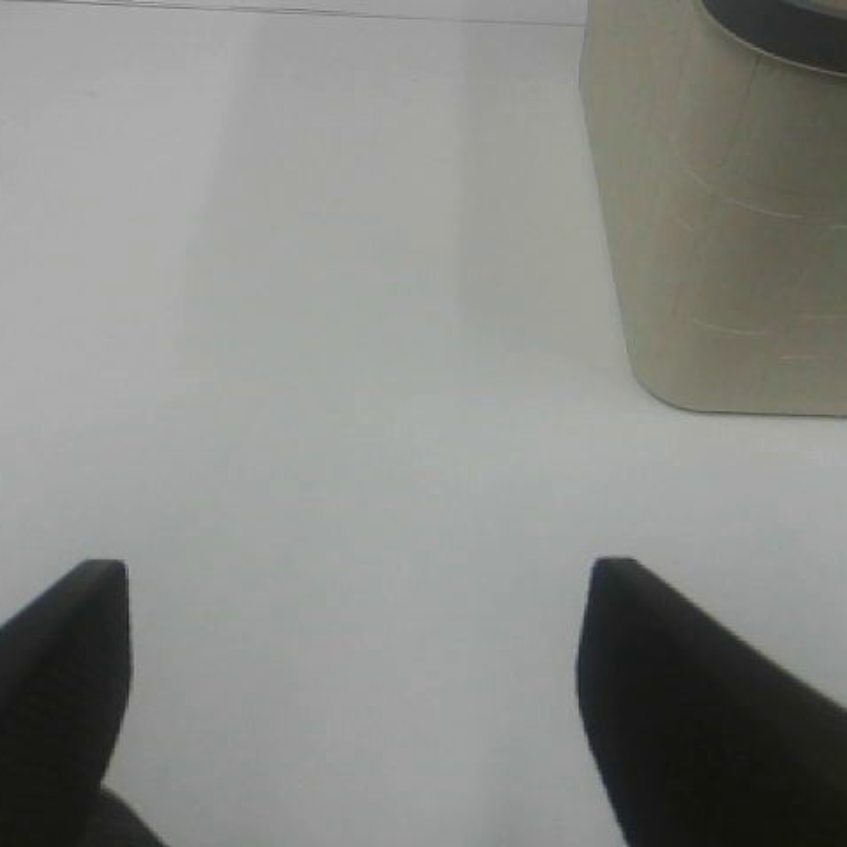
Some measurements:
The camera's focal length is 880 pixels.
- Give the along-axis distance from the fingertip plane to the beige container. I need it in m. Just the number.
= 0.232
